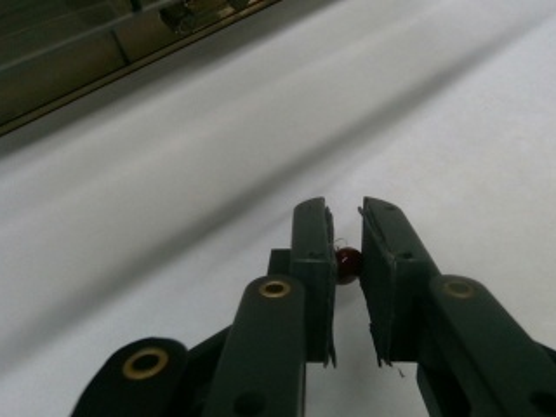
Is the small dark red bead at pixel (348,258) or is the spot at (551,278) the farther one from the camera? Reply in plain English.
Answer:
My answer is the spot at (551,278).
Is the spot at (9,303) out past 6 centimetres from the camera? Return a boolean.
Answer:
true
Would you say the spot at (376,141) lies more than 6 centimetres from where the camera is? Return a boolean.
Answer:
true
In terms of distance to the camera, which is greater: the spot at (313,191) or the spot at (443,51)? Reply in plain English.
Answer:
Farther: the spot at (443,51)
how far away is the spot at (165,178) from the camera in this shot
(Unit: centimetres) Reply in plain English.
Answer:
13.7 centimetres or so.
